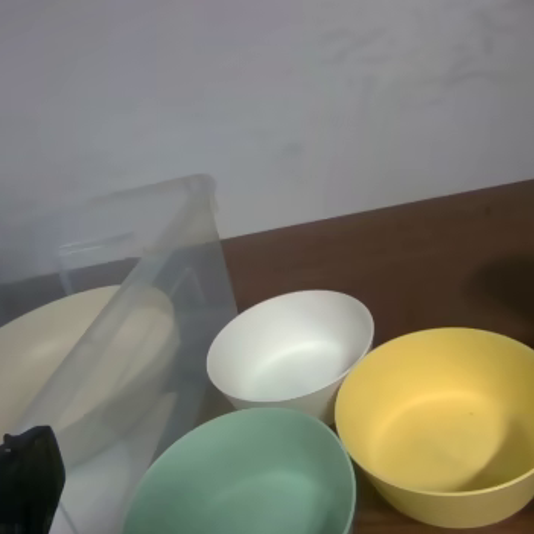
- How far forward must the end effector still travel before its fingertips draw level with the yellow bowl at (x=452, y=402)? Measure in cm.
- 18.2 cm
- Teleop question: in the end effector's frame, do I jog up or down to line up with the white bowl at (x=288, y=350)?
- Down
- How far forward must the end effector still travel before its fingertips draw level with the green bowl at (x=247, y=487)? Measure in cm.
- 14.4 cm
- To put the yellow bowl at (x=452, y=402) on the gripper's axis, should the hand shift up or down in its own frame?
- Down
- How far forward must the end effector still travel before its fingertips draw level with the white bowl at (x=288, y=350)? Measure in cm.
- 26.8 cm
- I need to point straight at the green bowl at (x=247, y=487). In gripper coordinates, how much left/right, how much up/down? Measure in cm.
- Left by 3.2 cm; down by 17.0 cm
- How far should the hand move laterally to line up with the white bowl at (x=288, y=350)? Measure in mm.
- Left by 10 mm
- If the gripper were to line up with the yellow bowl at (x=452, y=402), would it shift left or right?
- Right
